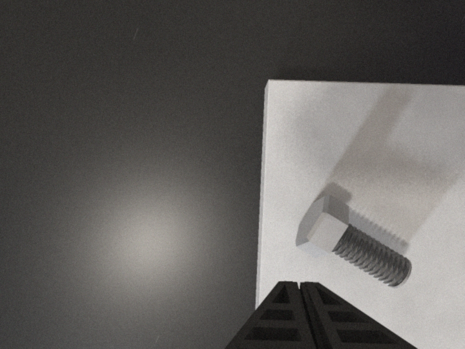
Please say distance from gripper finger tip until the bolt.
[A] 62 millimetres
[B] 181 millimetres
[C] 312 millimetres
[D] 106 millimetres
D
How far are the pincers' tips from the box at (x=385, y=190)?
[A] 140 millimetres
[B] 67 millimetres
A
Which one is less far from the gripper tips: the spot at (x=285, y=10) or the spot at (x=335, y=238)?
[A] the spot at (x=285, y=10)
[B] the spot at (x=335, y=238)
B
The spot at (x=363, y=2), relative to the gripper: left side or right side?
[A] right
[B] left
A
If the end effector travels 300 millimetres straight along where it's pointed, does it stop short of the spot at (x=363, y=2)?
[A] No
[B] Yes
A
